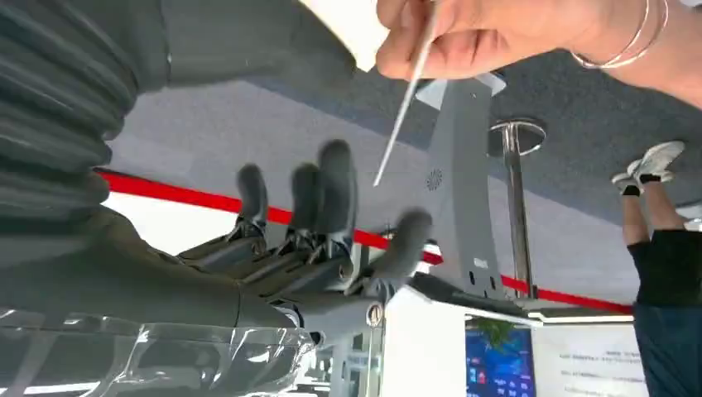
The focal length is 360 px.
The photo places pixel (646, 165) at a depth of 2.02 metres.
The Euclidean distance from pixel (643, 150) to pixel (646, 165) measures 0.13 metres.
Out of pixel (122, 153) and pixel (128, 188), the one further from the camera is pixel (122, 153).
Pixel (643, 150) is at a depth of 1.95 metres.
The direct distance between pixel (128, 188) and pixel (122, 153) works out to 1.91 metres.
